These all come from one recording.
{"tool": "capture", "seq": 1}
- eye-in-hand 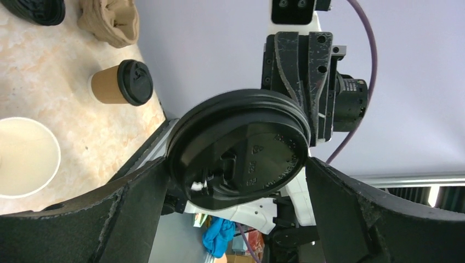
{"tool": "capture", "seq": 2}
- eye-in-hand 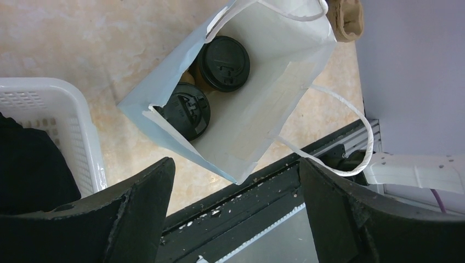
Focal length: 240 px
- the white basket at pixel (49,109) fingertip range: 13.3 inches
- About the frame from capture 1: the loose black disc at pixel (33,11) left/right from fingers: 12.1 inches to the left
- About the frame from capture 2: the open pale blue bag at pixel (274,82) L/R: right
